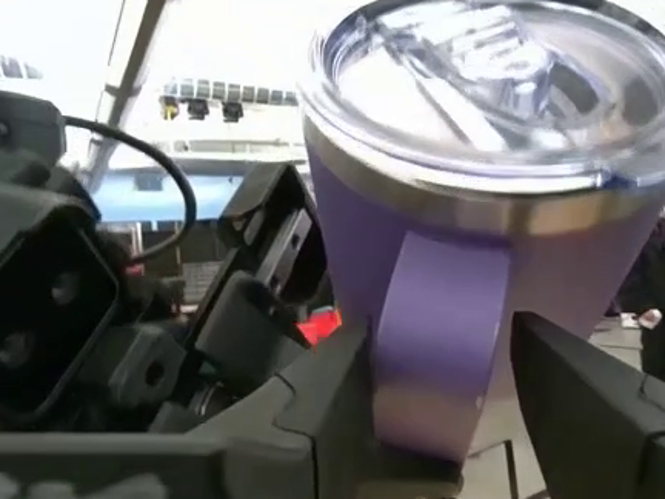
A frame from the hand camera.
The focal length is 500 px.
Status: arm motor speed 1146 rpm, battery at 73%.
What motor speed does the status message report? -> The reported arm motor speed is 1146 rpm.
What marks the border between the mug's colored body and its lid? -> A shiny, metallic silver band runs around the mug just below the lid.
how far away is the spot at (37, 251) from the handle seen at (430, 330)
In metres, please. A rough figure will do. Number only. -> 0.1
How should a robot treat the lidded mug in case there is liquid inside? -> It should keep the mug upright and move it smoothly so nothing spills.
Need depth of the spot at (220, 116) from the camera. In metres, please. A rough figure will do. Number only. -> 4.4
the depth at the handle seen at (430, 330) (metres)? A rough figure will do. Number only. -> 0.1
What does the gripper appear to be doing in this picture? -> It seems to be grasping a mug by its handle.
